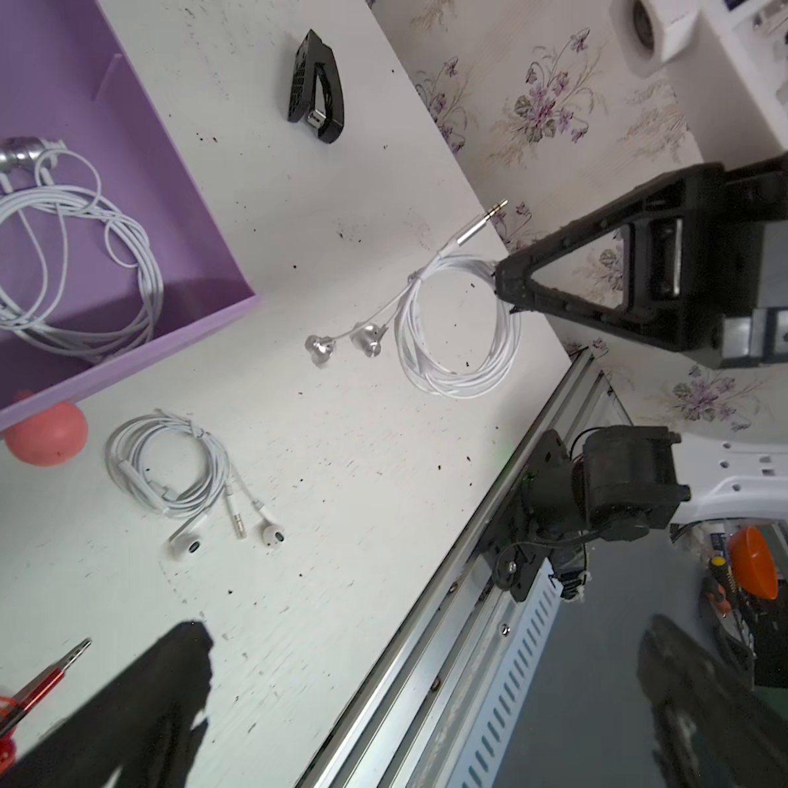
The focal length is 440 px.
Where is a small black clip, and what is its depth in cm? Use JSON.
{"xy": [316, 88], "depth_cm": 43.5}
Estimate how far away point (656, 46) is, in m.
0.17
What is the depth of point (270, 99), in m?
0.42
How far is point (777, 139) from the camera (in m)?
0.16
